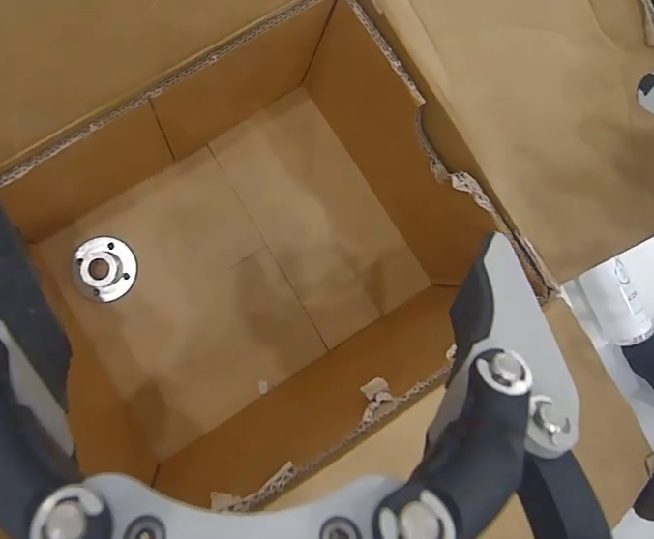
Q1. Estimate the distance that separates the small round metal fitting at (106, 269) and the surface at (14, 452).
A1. ~356 millimeters

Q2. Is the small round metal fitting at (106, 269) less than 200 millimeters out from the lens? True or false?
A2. false

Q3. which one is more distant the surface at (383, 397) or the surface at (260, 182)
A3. the surface at (260, 182)

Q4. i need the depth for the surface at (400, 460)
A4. ~276 millimeters

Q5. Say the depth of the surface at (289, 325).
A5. ~427 millimeters

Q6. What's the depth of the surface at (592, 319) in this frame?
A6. ~493 millimeters

